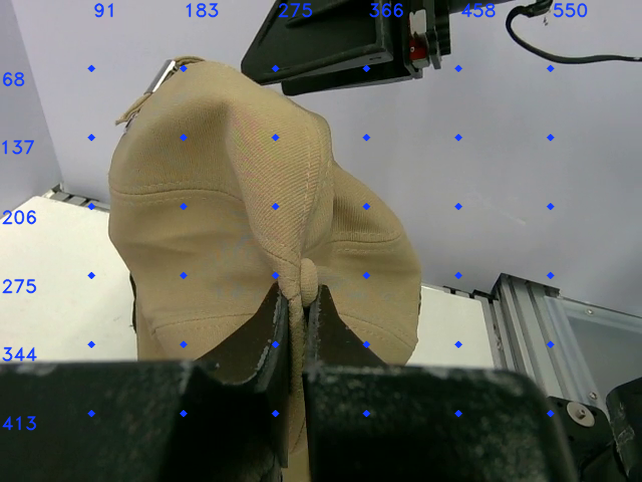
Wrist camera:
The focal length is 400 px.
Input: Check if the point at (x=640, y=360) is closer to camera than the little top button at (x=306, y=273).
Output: No
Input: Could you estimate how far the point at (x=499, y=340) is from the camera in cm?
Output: 55cm
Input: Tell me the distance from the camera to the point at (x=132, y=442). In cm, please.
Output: 3cm
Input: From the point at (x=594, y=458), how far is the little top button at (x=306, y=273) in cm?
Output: 41cm
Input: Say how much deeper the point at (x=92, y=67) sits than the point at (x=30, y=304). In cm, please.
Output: 8cm
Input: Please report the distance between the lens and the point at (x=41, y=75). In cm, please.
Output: 55cm
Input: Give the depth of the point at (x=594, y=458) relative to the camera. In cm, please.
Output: 38cm
